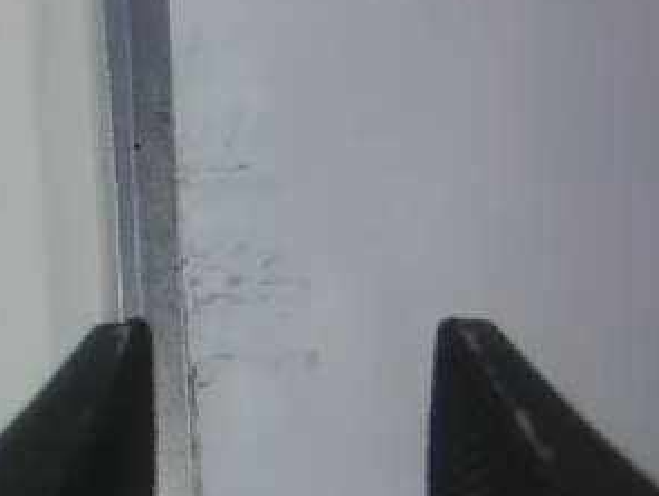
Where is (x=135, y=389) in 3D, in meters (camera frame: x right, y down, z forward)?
(-0.018, 0.013, 0.103)

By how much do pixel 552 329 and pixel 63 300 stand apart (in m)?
0.138

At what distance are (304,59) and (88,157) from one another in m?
0.062

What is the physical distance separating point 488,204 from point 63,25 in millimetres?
126

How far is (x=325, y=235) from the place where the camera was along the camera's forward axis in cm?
29.6

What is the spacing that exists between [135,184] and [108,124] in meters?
0.017

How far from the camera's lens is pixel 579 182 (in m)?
0.319

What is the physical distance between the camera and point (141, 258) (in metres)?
0.282

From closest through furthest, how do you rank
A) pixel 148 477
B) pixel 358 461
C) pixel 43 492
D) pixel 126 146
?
pixel 43 492, pixel 148 477, pixel 126 146, pixel 358 461

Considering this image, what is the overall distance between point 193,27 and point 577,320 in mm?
139

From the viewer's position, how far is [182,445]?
29.1 cm

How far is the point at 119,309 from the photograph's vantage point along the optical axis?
283 mm

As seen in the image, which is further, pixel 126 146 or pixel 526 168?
pixel 526 168

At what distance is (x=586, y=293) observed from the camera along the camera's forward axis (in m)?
0.325

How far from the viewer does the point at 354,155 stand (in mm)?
295

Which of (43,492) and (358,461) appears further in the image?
(358,461)

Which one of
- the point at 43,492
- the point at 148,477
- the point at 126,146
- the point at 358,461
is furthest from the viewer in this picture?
the point at 358,461

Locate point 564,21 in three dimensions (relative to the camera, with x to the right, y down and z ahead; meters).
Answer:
(0.066, -0.064, 0.310)

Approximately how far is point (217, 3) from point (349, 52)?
3.8cm

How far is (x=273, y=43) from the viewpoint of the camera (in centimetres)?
28.3

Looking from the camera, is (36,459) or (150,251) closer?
(36,459)

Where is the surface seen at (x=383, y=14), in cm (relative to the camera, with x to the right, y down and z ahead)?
(1.5, -6.3, 29.2)

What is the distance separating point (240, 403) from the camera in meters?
0.295
